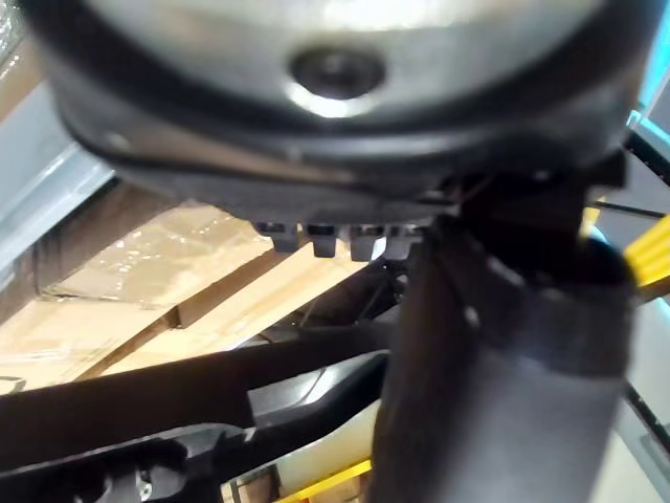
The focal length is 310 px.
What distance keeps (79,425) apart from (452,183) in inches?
3.55

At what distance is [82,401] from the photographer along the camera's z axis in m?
0.07

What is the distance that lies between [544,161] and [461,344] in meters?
0.03

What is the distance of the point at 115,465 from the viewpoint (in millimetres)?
68

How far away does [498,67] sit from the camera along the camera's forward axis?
45 millimetres

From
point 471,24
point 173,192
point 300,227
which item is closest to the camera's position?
point 471,24

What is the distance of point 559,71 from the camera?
4.6 cm

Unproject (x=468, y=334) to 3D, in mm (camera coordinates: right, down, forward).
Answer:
(19, 10, 49)

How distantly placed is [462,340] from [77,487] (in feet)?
0.28

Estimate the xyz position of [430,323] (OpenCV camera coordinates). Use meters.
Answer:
(0.014, 0.010, 0.055)

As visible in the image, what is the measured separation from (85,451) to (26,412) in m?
0.01

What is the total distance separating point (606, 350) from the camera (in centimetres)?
4.3

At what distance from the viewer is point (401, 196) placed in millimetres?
60

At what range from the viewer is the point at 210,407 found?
79 mm

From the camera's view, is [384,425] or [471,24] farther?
[384,425]

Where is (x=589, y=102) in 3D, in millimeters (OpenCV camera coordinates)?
(38, -26, 49)

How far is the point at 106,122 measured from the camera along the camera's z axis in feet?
0.17

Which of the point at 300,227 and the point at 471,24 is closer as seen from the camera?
the point at 471,24

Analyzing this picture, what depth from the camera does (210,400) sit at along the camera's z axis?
0.08 metres

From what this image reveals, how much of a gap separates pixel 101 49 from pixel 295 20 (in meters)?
0.03

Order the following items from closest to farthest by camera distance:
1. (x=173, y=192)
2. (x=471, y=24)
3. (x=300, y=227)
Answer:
(x=471, y=24)
(x=173, y=192)
(x=300, y=227)

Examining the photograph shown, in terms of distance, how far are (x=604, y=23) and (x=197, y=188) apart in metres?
0.07
